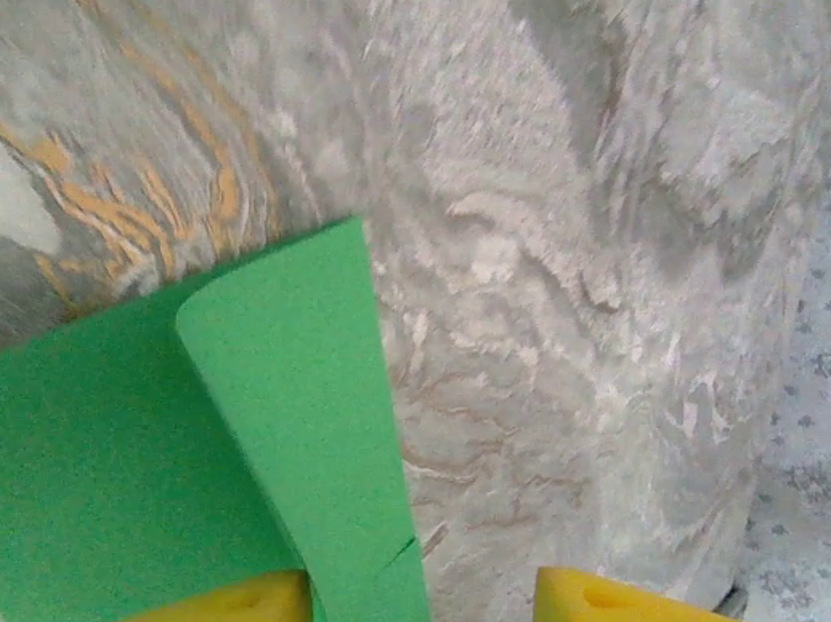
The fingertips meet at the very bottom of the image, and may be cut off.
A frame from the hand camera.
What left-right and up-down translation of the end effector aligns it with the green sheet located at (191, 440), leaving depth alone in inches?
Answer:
Along its own axes, the gripper should go toward the green sheet located at (191, 440) by 1.7in to the left and 0.3in up.
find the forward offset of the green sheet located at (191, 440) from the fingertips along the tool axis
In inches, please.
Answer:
The green sheet located at (191, 440) lies ahead of the gripper tips, along the gripper axis, by 1.3in.
